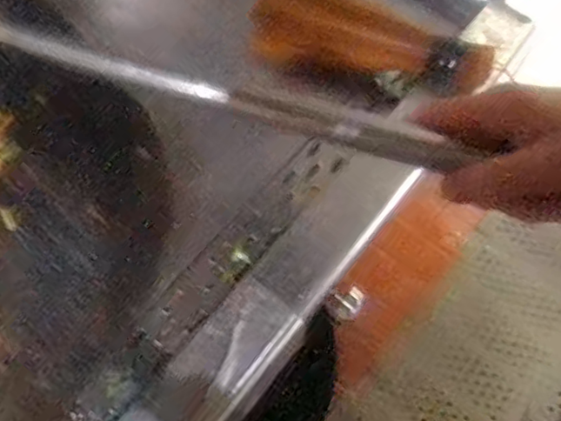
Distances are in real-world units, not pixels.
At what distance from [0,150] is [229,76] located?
13.71 inches

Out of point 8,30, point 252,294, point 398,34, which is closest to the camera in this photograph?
point 8,30

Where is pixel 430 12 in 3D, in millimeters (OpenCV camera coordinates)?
(220, -290, 868)

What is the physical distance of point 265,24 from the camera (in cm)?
76.7

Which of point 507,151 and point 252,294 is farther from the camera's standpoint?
point 252,294

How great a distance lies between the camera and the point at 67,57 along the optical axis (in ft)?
1.001

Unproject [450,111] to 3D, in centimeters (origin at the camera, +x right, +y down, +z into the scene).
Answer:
(9.0, -5.4, 32.3)

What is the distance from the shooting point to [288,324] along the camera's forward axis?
0.608 metres

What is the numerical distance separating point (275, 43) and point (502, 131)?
1.683 feet

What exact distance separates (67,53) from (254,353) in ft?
1.231

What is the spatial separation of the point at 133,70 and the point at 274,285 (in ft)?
1.147

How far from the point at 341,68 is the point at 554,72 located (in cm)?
40.0

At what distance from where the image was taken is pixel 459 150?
322mm

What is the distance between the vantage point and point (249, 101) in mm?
316

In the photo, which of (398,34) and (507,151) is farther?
(398,34)

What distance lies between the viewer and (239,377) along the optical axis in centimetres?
59.4

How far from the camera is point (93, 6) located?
30.82 inches

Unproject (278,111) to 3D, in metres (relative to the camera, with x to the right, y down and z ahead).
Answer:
(-0.001, -0.053, 0.316)

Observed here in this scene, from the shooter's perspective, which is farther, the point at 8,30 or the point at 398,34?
the point at 398,34

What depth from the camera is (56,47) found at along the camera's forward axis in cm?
30.3

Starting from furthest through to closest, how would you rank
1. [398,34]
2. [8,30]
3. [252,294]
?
[398,34], [252,294], [8,30]

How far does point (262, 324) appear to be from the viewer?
23.88 inches

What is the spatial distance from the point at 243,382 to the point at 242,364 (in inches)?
0.63
